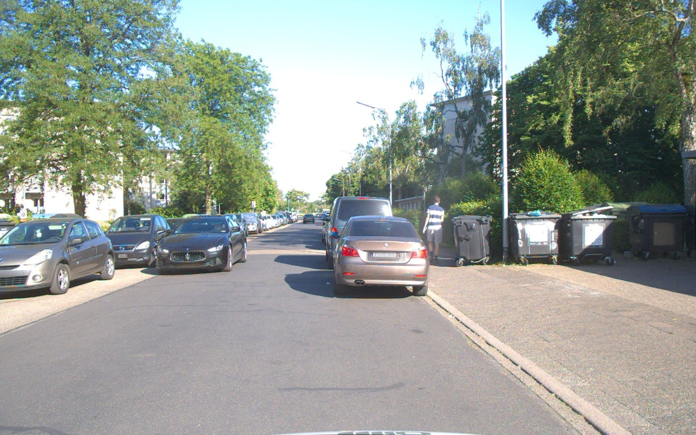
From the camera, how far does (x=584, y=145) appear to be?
1835 inches

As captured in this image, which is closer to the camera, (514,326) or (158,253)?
(514,326)

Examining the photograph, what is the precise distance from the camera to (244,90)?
236 ft

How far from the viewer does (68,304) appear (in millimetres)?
10332

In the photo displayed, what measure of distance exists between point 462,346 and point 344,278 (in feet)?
12.8

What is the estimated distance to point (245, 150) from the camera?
6907 cm

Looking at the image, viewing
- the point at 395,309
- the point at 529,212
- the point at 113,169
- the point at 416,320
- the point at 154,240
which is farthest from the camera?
the point at 113,169

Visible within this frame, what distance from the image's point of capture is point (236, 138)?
229ft

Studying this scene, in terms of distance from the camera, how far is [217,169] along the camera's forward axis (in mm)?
70108

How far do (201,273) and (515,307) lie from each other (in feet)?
29.1

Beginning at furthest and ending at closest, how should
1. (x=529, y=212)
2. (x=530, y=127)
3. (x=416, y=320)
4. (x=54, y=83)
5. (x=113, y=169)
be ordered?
(x=530, y=127), (x=113, y=169), (x=54, y=83), (x=529, y=212), (x=416, y=320)

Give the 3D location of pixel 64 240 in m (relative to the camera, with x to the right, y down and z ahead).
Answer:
(-6.05, 0.53, 12.25)

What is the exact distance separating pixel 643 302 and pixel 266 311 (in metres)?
5.87

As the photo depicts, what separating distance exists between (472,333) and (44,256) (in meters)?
8.55

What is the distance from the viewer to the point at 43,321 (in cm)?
855

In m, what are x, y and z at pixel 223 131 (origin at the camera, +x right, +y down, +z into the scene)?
(-15.77, -9.55, 70.69)

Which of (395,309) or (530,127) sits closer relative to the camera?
(395,309)

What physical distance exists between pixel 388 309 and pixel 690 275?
733 centimetres

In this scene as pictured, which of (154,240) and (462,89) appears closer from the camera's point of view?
(154,240)

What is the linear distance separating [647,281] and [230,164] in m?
61.1

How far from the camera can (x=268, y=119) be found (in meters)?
75.3

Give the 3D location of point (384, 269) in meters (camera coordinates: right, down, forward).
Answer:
(0.53, 0.93, 10.23)

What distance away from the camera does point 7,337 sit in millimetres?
7563
